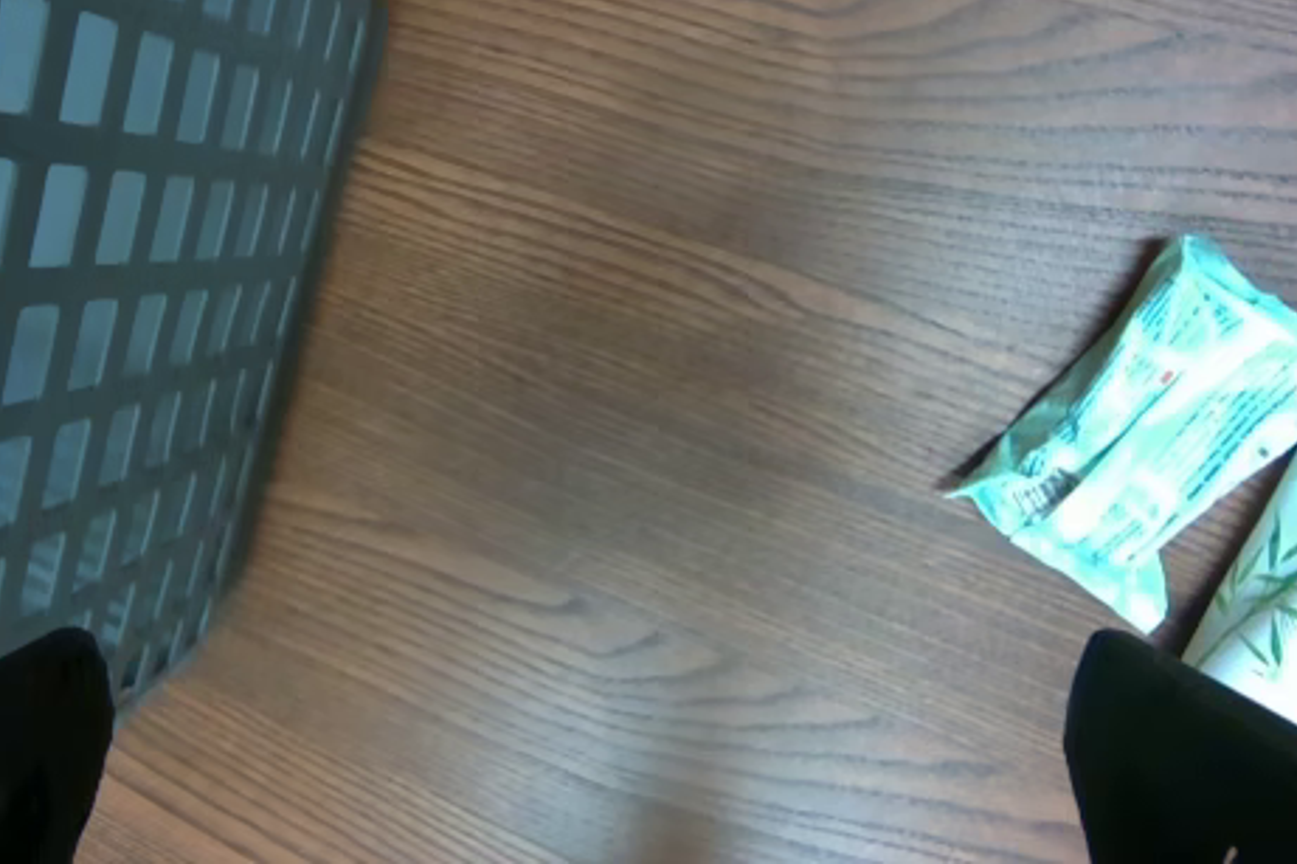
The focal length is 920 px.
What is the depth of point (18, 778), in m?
0.082
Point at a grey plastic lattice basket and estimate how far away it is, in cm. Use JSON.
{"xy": [46, 49], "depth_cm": 19.9}
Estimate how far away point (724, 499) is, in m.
0.380
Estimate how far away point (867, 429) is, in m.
0.362
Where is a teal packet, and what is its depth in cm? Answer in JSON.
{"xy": [1216, 375], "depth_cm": 30.4}
